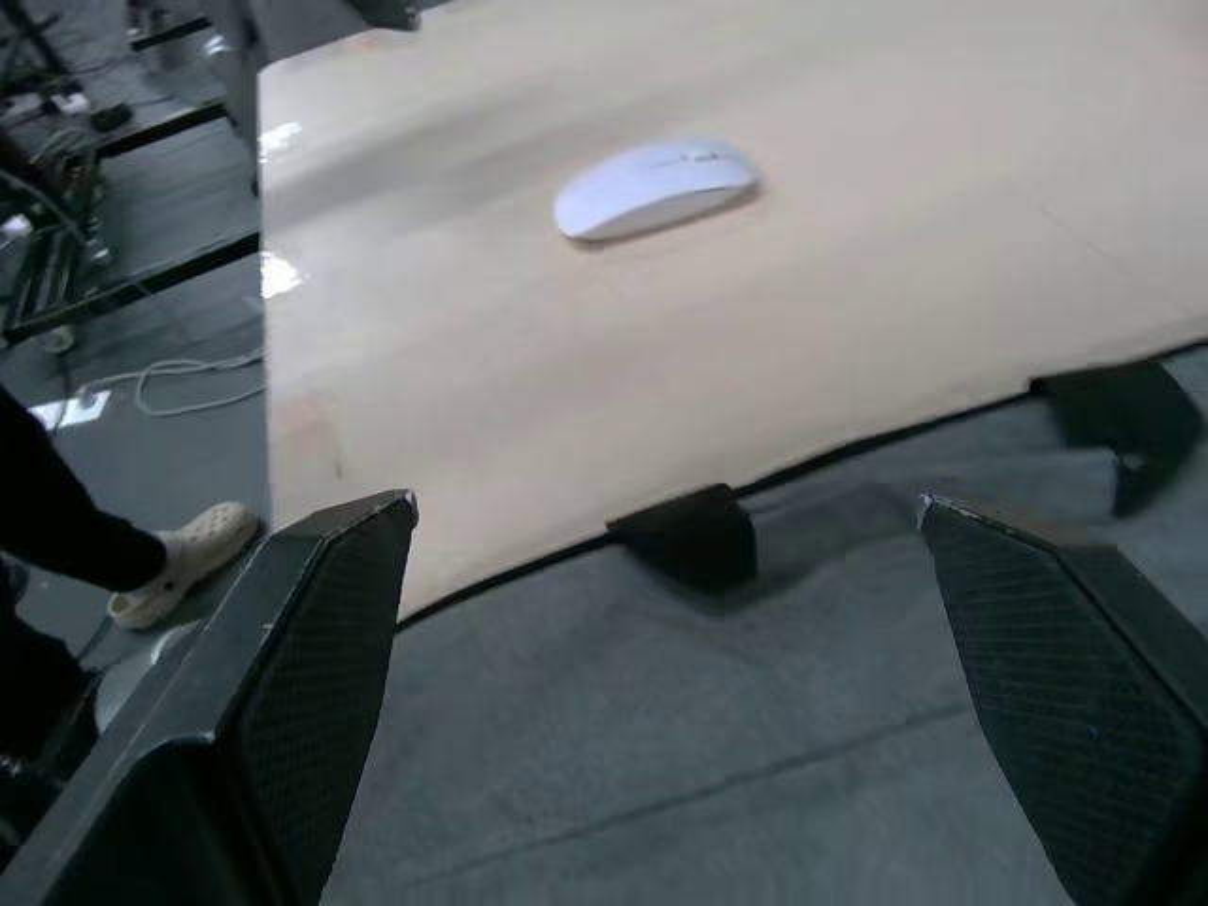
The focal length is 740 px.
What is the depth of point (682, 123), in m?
0.431
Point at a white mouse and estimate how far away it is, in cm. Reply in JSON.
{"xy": [652, 187], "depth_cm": 38.2}
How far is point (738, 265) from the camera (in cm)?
33.9
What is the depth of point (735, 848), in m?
0.161
